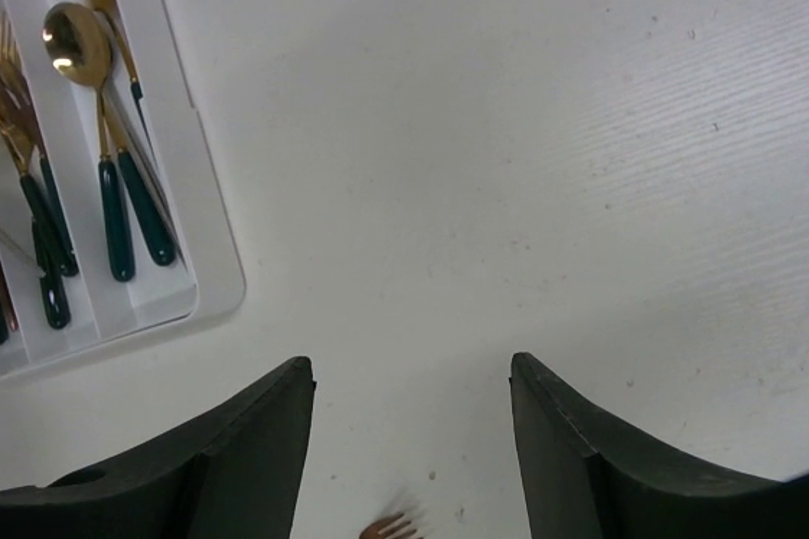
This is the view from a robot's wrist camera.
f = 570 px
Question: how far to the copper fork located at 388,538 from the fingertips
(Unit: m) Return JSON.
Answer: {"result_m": 0.247}

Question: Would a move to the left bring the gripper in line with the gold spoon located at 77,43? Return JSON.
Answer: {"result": true}

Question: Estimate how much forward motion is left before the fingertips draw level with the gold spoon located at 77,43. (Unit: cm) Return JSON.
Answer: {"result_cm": 28.4}

